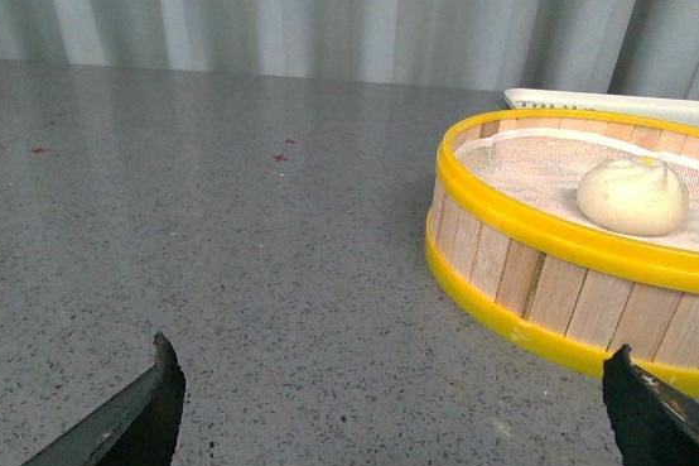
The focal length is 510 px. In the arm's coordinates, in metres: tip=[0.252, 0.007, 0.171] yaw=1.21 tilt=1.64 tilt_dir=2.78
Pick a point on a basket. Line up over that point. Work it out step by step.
Basket: at (573, 292)
Where the gripper would land: below the image
Offset right in the image ≈ 0.091 m
Offset up in the image ≈ 0.108 m
Image right, in the arm's axes = (cos(yaw), sin(yaw)) = (cos(1.21), sin(1.21)) = (0.353, 0.936)
Image up, in the arm's axes = (-sin(yaw), cos(yaw)) = (-0.936, 0.353)
Move = offset right · image right + offset up · image up = 0.091 · (0.353, 0.936) + 0.108 · (-0.936, 0.353) = (-0.069, 0.123) m
Goal = tip + move = (0.252, 0.007) + (-0.069, 0.123) = (0.183, 0.130) m
Distance to move = √((-0.069)² + 0.123²) = 0.141 m
Lined up before the move (within 0.02 m)? 0.141 ≥ 0.02, so no
